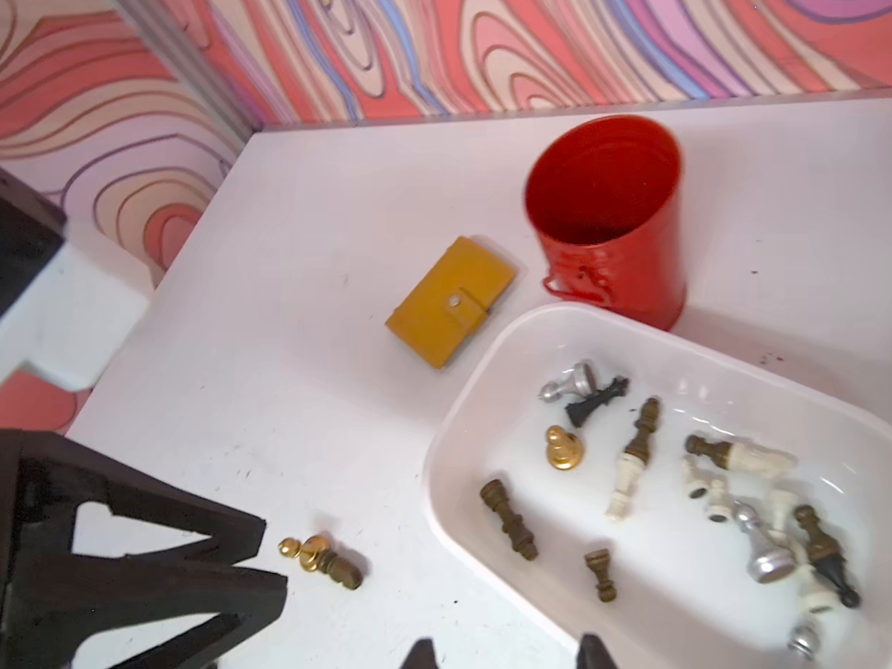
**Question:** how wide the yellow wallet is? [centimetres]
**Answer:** roughly 11 cm

